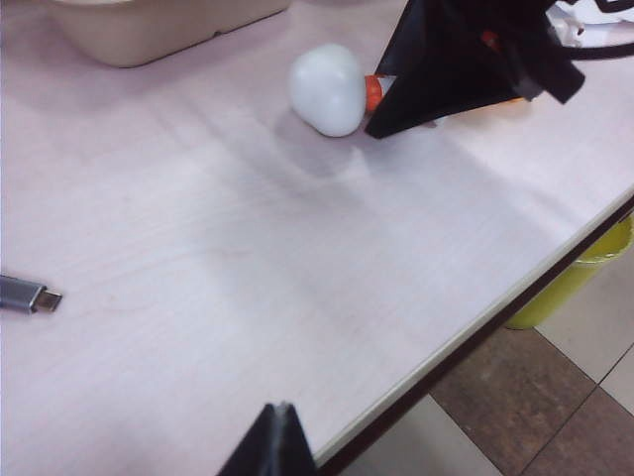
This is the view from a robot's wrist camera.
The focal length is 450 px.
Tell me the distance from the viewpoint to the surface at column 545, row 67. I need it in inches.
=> 6.1 inches.
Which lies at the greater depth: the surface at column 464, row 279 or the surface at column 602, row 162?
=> The surface at column 602, row 162.
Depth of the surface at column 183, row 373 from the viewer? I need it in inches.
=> 6.3 inches.
